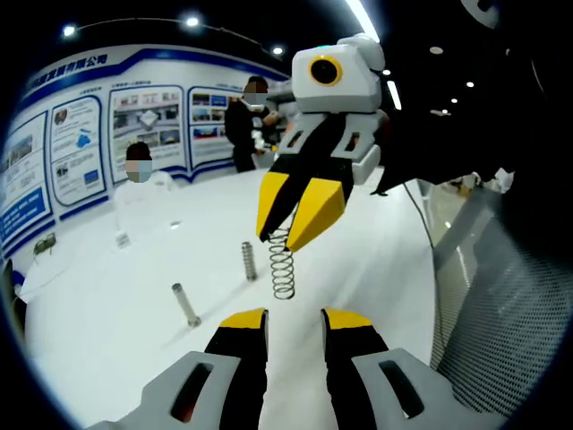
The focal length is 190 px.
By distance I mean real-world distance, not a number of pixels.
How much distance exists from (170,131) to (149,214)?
1768mm

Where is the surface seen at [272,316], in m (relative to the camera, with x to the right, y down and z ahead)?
(-0.021, 0.111, 0.197)

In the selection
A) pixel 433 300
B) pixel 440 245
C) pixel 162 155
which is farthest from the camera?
pixel 162 155

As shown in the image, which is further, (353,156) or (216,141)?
(216,141)

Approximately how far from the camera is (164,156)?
173.8 cm

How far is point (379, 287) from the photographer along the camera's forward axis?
0.757 feet

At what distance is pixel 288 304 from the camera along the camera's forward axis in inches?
8.51

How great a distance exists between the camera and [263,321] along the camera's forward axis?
0.089 meters

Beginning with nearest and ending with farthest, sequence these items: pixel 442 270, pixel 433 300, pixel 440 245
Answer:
pixel 433 300 < pixel 442 270 < pixel 440 245

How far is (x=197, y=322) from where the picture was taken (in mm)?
179

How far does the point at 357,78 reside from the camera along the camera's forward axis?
0.110 meters

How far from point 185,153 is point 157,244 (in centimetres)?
207.5

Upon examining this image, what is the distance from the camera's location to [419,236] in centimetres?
35.2

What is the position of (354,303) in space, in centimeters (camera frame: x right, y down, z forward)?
(7.8, 10.3, 20.9)

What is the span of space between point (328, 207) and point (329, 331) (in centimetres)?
6.7

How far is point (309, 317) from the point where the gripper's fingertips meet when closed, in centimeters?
9.6

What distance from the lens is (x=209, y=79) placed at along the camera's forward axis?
1843 mm

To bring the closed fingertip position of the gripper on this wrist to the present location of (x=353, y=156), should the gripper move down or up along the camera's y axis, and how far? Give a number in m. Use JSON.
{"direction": "up", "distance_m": 0.101}

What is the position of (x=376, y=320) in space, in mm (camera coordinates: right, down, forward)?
(98, 115, 179)

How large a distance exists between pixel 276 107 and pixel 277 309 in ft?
11.115

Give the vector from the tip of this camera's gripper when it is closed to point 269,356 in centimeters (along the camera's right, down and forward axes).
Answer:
(-2.4, 7.3, 3.2)

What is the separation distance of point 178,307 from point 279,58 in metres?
4.083

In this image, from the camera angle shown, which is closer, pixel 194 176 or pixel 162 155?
pixel 162 155

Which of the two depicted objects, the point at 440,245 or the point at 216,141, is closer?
the point at 440,245

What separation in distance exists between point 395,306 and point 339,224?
26.0 cm

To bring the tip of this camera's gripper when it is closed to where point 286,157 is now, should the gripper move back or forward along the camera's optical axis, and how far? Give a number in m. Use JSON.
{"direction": "forward", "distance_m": 0.023}

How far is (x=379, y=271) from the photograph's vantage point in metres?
0.262
